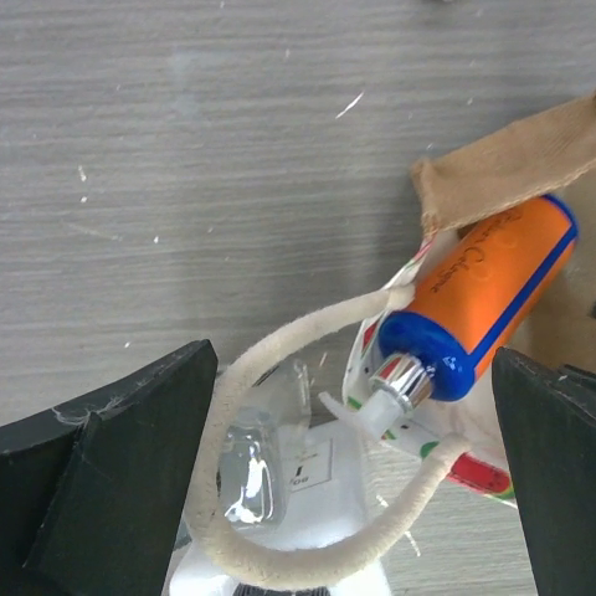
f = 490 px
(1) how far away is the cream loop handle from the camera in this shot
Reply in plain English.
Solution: The camera's distance to the cream loop handle comes out to 129 millimetres.
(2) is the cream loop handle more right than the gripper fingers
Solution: nope
